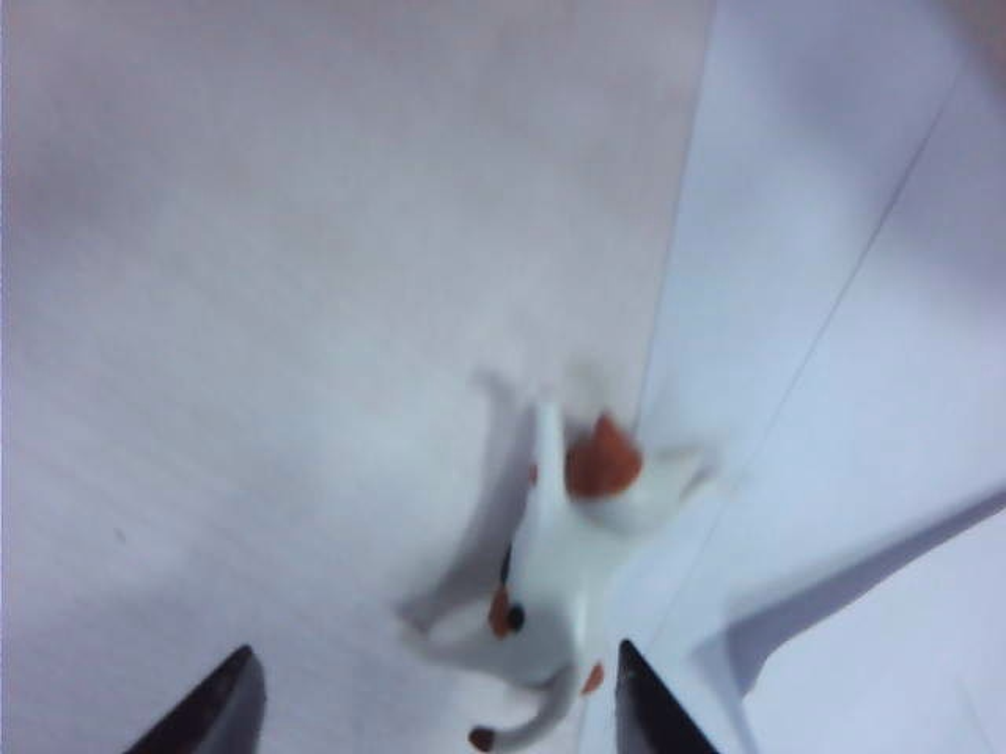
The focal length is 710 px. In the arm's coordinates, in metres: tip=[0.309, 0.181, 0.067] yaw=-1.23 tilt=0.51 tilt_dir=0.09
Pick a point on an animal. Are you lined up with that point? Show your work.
Animal: pixel (560, 607)
Where the gripper would land: (439, 571)
Offset right in the image ≈ 0.020 m
Offset up in the image ≈ -0.002 m
Image right, in the arm's axes = (cos(yaw), sin(yaw)) = (cos(-1.23), sin(-1.23)) = (0.334, -0.942)
Image up, in the arm's axes = (-sin(yaw), cos(yaw)) = (0.942, 0.334)
Move = offset right * image right + offset up * image up = 0.020 * (0.334, -0.942) + (-0.002) * (0.942, 0.334) = (0.005, -0.020) m
New position = tip + move = (0.309, 0.181) + (0.005, -0.020) = (0.314, 0.161) m
Distance to move = sqrt(0.005^2 + (-0.020)^2) = 0.021 m
Lined up (within 0.02 m)? 0.021 >= 0.02, so no
